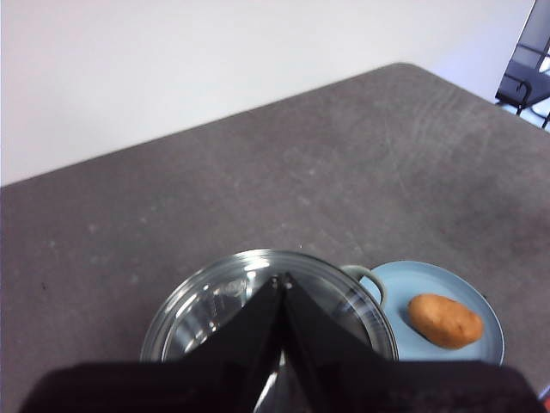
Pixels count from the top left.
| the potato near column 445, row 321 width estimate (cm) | 6.4 |
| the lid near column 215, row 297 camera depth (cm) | 45.0 |
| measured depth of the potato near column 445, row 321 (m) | 0.495 |
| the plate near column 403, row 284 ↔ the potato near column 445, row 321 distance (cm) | 10.5 |
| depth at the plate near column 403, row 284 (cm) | 59.4 |
